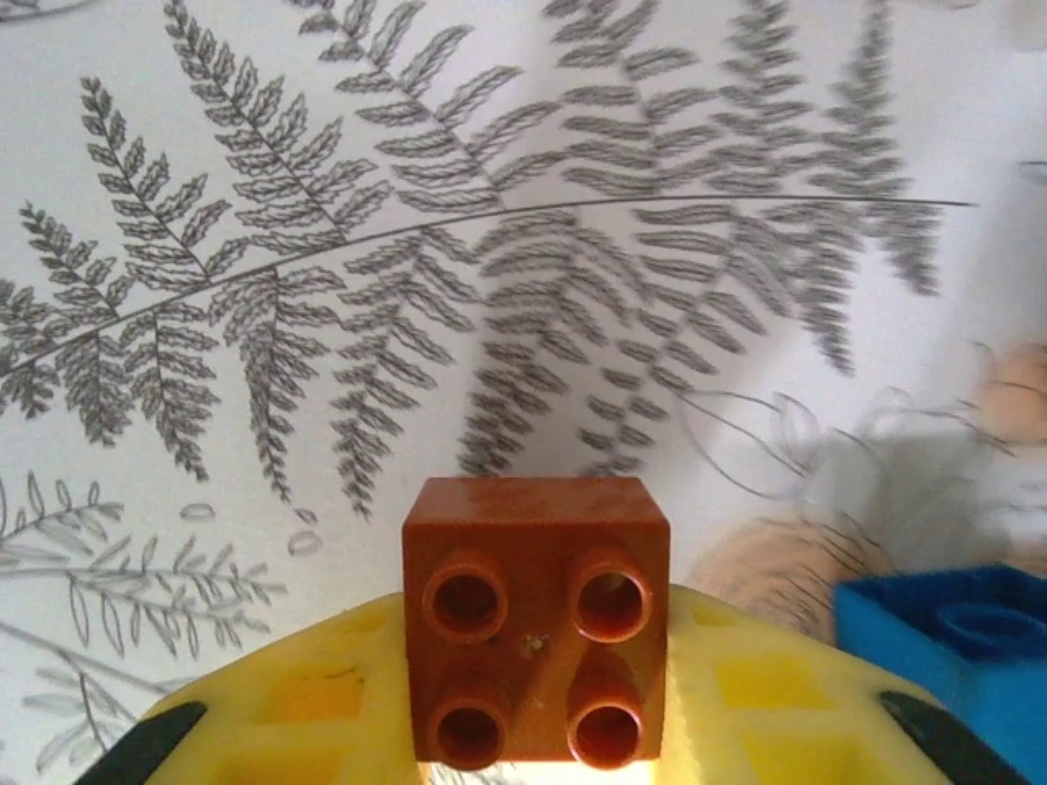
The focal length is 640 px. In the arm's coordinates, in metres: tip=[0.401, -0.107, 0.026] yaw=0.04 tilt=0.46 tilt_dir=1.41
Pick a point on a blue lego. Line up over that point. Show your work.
Blue lego: pixel (957, 630)
Spot straight below the gripper: (541, 626)
Gap right in the image ≈ 0.059 m
Gap up in the image ≈ 0.000 m
Image right, in the arm's axes = (cos(yaw), sin(yaw)) = (cos(0.04), sin(0.04)) = (0.999, 0.040)
Image up, in the arm's axes = (-sin(yaw), cos(yaw)) = (-0.040, 0.999)
Move = gap right × image right + gap up × image up = 0.059 × (0.999, 0.040) + 0.000 × (-0.040, 0.999) = (0.059, 0.002) m
Target = tip + move = (0.401, -0.107) + (0.059, 0.002) = (0.460, -0.105) m
Length of the move = √(0.059² + 0.002²) = 0.059 m
Lined up to begin with (within 0.02 m)? 0.059 ≥ 0.02, so no
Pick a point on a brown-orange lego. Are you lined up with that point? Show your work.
Brown-orange lego: pixel (535, 619)
Spot straight below the gripper: (541, 626)
Gap right in the image ≈ -0.002 m
Gap up in the image ≈ 0.007 m
Image right, in the arm's axes = (cos(yaw), sin(yaw)) = (cos(0.04), sin(0.04)) = (0.999, 0.040)
Image up, in the arm's axes = (-sin(yaw), cos(yaw)) = (-0.040, 0.999)
Move = gap right × image right + gap up × image up = -0.002 × (0.999, 0.040) + 0.007 × (-0.040, 0.999) = (-0.002, 0.007) m
Target = tip + move = (0.401, -0.107) + (-0.002, 0.007) = (0.399, -0.100) m
Length of the move = √((-0.002)² + 0.007²) = 0.007 m
Lined up (within 0.02 m)? 0.007 < 0.02, so yes
